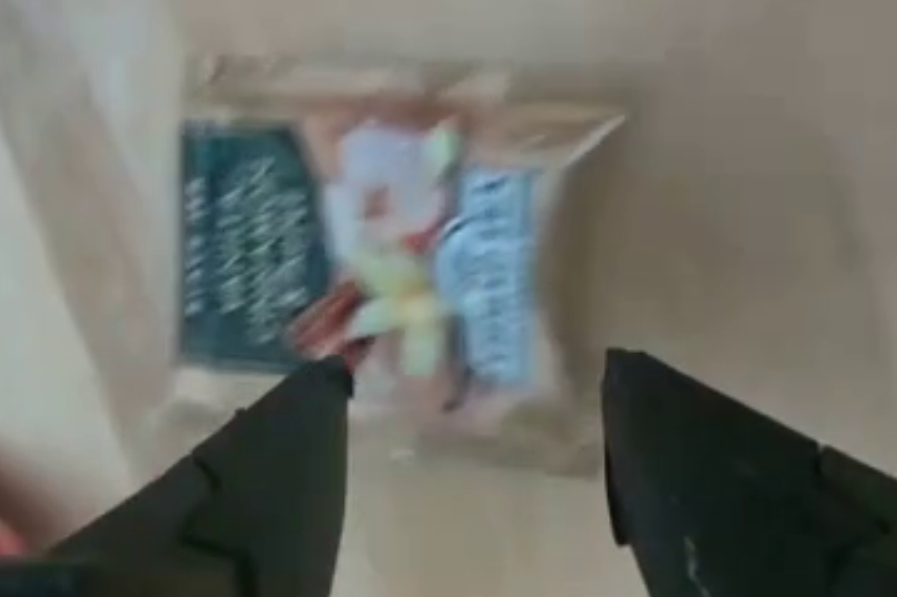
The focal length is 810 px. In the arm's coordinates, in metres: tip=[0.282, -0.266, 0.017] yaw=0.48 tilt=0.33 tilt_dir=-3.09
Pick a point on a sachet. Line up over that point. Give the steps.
Sachet: at (391, 251)
Where the gripper would land: (484, 344)
Offset right in the picture ~ -0.015 m
Offset up in the picture ~ 0.012 m
Picture right, in the arm's axes = (cos(yaw), sin(yaw)) = (cos(0.48), sin(0.48)) = (0.887, 0.462)
Picture up, in the arm's axes = (-sin(yaw), cos(yaw)) = (-0.462, 0.887)
Move = offset right * picture right + offset up * picture up = -0.015 * (0.887, 0.462) + 0.012 * (-0.462, 0.887) = (-0.019, 0.004) m
Goal = tip + move = (0.282, -0.266) + (-0.019, 0.004) = (0.263, -0.262) m
Distance to move = sqrt((-0.019)**2 + 0.004**2) = 0.019 m
Lined up before moving (within 0.02 m)? 0.019 < 0.02, so yes
